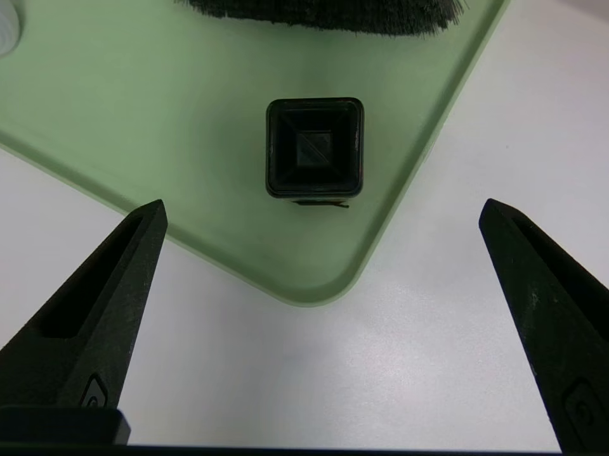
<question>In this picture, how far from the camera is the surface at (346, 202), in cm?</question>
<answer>Roughly 24.7 centimeters.</answer>
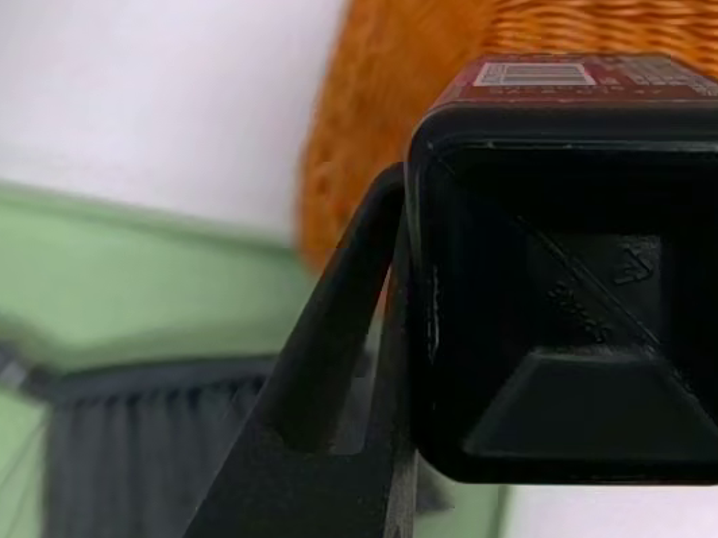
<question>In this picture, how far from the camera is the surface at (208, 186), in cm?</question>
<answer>Roughly 40.3 centimeters.</answer>
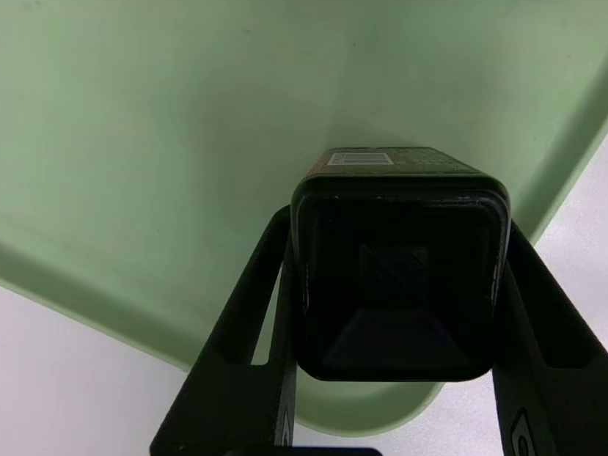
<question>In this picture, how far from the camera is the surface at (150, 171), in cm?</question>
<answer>Roughly 16.7 centimeters.</answer>
